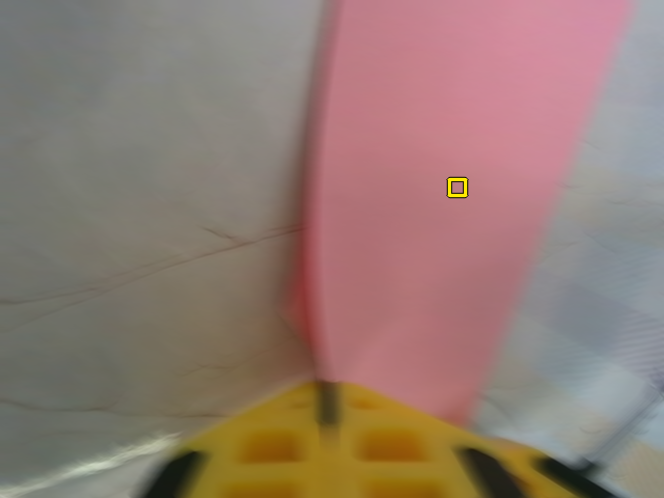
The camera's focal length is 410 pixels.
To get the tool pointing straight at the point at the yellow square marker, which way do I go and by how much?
Right 35 mm; up 39 mm.
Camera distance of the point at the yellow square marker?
111 mm.
